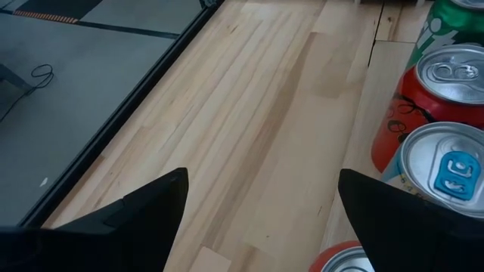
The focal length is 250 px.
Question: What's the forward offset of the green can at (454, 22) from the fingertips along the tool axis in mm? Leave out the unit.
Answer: 123

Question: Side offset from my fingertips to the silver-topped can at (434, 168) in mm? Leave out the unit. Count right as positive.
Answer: +86

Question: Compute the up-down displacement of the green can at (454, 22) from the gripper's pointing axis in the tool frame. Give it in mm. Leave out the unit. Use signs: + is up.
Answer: +77

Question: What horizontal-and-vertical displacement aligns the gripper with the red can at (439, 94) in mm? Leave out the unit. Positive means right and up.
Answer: [+115, +29]

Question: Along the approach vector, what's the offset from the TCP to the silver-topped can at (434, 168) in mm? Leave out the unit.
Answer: 13

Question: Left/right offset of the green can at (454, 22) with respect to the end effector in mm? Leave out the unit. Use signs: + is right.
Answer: +162

